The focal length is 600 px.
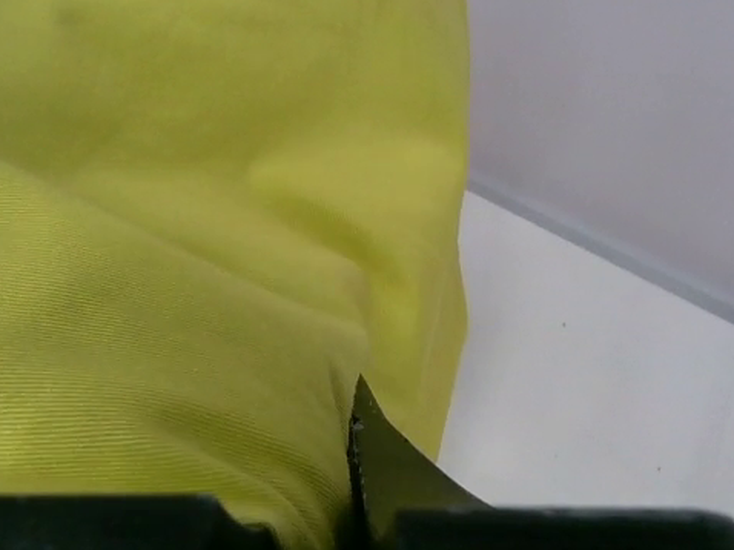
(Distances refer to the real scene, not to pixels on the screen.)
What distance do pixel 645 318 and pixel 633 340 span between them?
0.028 meters

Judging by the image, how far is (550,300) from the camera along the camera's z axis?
0.530 metres

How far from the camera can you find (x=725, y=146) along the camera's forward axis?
46.5cm

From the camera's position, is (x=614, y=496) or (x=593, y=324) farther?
(x=593, y=324)

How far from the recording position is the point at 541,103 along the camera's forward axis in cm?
51.6

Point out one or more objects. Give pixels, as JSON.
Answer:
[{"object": "yellow-green trousers", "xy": [119, 280]}]

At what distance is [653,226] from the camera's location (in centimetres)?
54.7

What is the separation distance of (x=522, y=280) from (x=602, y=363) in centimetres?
9.7

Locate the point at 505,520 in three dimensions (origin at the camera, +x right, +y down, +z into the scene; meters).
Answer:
(0.008, 0.014, 0.033)

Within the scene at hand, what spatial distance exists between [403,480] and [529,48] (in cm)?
47.2

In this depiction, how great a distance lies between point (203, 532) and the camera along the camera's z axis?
0.032 meters

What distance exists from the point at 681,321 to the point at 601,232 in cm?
10.7

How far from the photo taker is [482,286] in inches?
20.86

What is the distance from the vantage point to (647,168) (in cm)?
51.0

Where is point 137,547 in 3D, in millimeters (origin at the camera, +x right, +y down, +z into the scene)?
(-12, 15, 31)

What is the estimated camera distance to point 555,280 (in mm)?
544

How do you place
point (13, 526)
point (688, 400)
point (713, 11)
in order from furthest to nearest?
point (688, 400) > point (713, 11) > point (13, 526)

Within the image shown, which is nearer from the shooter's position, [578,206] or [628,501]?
[628,501]
